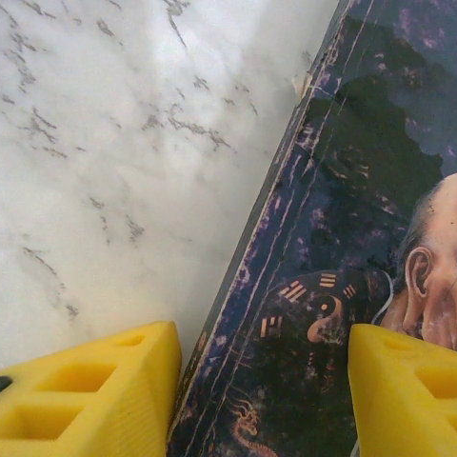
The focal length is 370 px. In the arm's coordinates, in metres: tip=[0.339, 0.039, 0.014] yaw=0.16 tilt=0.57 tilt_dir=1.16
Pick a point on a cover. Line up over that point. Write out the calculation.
Cover: pixel (407, 214)
Spot straight below the gripper: (263, 342)
Offset right in the image: about 0.035 m
Offset up in the image: about 0.033 m
Image right, in the arm's axes = (cos(yaw), sin(yaw)) = (cos(0.16), sin(0.16)) = (0.987, 0.159)
Image up, in the arm's axes = (-sin(yaw), cos(yaw)) = (-0.159, 0.987)
Move = offset right * image right + offset up * image up = 0.035 * (0.987, 0.159) + 0.033 * (-0.159, 0.987) = (0.029, 0.038) m
Goal = tip + move = (0.339, 0.039) + (0.029, 0.038) = (0.368, 0.077) m
Length of the move = sqrt(0.029^2 + 0.038^2) = 0.048 m
Lined up already (within 0.02 m)? 0.048 >= 0.02, so no
